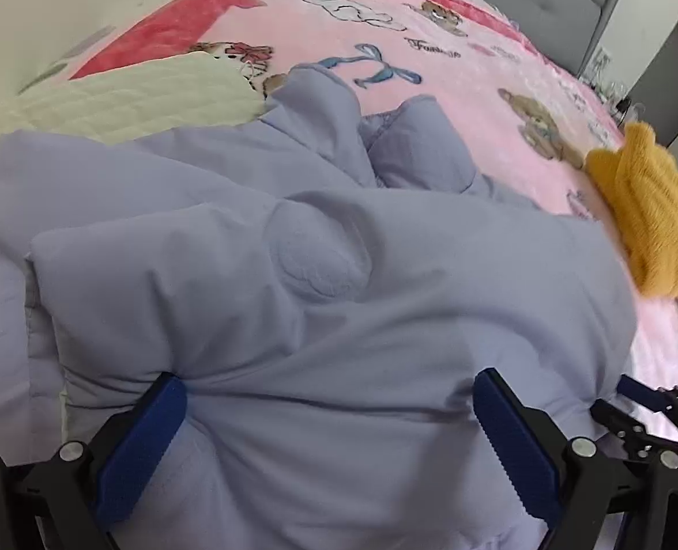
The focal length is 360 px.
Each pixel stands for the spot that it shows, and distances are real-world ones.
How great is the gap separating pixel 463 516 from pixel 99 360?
0.14 meters

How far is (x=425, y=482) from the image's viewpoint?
0.352 feet

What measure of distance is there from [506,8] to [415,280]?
1.53 meters

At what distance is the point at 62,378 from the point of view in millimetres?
95

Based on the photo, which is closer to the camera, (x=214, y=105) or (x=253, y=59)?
(x=214, y=105)

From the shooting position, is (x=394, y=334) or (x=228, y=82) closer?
(x=394, y=334)

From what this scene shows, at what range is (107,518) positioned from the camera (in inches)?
2.00

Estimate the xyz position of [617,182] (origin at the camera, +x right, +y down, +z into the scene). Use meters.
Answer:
(0.426, -0.144, 0.411)

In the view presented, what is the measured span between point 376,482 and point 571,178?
0.57 m

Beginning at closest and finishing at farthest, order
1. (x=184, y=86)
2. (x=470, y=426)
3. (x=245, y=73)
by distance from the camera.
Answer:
(x=470, y=426) → (x=184, y=86) → (x=245, y=73)

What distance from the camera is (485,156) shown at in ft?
1.36

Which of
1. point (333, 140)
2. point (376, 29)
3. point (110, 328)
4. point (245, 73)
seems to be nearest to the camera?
point (110, 328)

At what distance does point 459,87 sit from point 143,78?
0.48 meters

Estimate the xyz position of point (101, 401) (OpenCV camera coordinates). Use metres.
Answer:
(-0.081, 0.043, 0.097)

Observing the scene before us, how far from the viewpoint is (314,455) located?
10.6 cm

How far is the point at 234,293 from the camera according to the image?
4.32 inches

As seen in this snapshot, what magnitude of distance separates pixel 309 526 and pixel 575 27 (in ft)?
5.86

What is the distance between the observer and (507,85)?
24.05 inches

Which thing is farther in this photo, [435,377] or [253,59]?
[253,59]

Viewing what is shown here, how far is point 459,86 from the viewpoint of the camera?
52.2 cm

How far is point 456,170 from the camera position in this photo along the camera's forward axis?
0.27 metres

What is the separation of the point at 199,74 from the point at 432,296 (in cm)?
29.9

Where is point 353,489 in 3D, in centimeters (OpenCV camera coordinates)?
(0.5, 7.1, 10.3)
